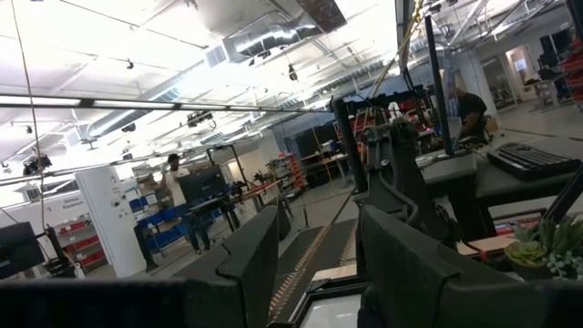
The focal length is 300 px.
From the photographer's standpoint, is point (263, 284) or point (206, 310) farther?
point (263, 284)

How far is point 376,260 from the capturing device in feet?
0.293

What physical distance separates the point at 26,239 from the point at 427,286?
134.53 inches

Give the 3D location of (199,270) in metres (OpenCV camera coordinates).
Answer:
(-0.020, 0.021, 0.061)

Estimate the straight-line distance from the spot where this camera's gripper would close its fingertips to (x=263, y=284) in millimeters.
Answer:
39

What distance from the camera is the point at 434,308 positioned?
0.198 feet

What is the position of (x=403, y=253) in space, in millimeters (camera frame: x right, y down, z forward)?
(27, 21, 73)

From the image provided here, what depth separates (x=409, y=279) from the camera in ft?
0.230

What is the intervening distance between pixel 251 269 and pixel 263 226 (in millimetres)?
22

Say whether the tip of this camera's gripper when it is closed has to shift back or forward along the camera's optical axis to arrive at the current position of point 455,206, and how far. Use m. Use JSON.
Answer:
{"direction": "forward", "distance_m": 1.865}

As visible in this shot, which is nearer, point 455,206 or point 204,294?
point 204,294

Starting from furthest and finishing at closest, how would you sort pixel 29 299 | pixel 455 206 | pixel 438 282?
pixel 455 206
pixel 438 282
pixel 29 299

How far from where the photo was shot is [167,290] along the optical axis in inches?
1.37

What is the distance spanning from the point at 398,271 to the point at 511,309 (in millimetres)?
35

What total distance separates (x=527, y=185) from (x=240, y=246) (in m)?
2.211

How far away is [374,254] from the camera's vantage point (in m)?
0.090

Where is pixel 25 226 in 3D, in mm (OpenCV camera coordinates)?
(-2321, 510, 2524)

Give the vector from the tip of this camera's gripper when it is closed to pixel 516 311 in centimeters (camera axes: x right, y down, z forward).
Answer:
(2.1, 0.1, -6.8)

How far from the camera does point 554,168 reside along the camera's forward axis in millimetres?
1726

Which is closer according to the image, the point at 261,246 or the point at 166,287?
the point at 166,287

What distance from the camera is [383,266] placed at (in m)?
0.084

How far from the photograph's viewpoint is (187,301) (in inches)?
1.37

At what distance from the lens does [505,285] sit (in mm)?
45

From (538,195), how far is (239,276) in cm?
222.1

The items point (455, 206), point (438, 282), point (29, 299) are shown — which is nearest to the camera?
point (29, 299)

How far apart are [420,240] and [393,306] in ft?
0.065

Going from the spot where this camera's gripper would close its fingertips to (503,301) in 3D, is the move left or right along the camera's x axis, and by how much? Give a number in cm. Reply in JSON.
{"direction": "right", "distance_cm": 2.1}
